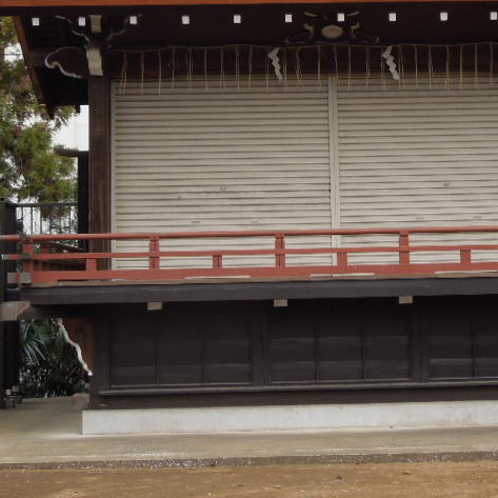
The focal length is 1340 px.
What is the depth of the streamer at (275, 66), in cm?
1439.1
